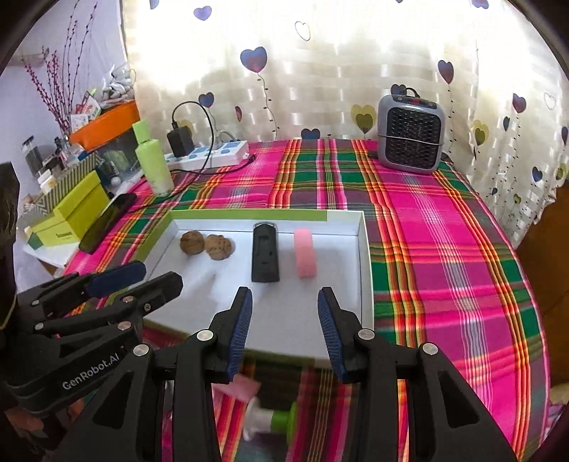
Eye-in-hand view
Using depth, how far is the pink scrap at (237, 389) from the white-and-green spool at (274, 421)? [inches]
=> approximately 1.4 in
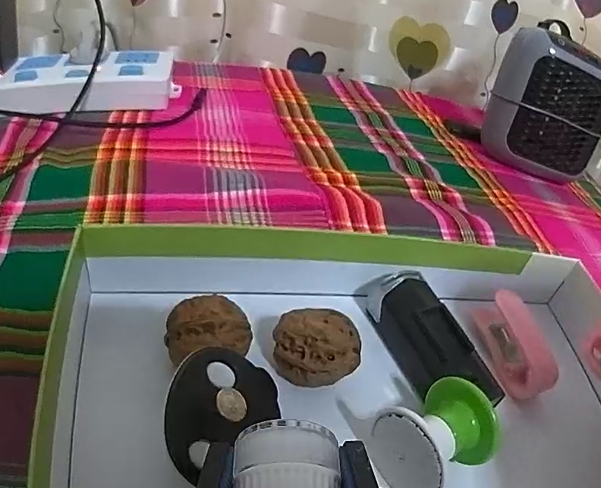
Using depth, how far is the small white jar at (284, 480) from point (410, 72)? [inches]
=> approximately 20.2 in
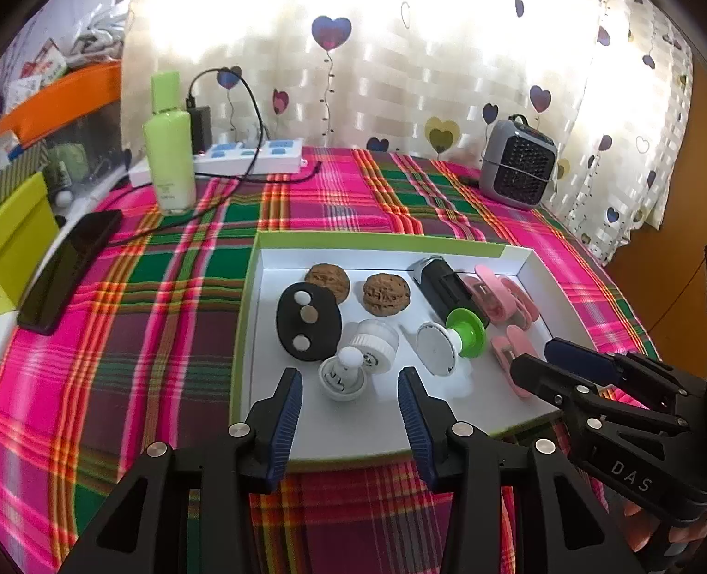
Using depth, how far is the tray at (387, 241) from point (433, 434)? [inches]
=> approximately 6.0 in
